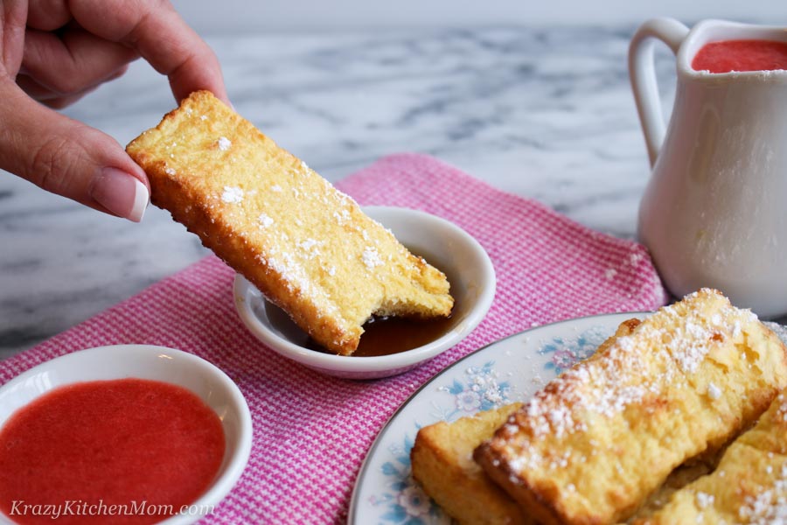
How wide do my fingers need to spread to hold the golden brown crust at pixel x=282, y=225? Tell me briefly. It measures about 3.5 cm.
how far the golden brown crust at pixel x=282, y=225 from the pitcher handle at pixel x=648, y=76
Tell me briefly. ~14.2 cm
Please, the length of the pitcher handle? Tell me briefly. I make the pitcher handle about 4.9 cm.
